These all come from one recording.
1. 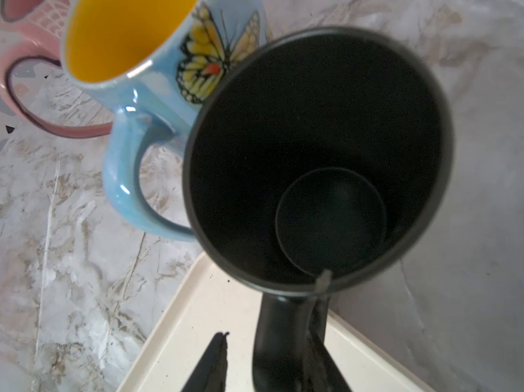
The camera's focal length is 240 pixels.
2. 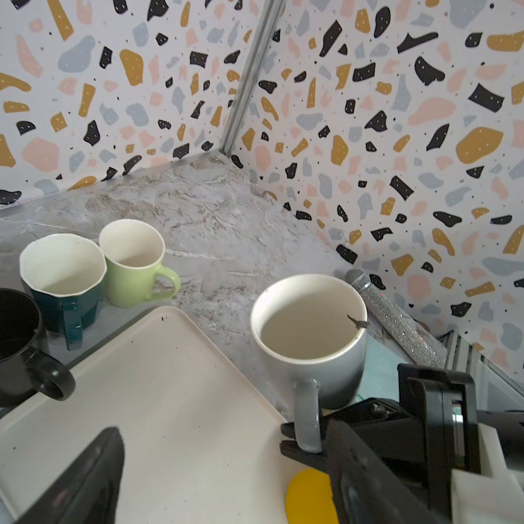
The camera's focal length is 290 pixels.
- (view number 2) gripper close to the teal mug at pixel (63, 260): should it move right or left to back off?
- Right
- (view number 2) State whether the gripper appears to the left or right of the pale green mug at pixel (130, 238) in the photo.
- Right
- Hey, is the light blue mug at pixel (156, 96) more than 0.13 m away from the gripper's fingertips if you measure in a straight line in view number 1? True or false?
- False
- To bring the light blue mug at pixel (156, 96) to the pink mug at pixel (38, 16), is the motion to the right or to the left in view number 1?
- Left
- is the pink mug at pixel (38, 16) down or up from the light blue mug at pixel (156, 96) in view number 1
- Up
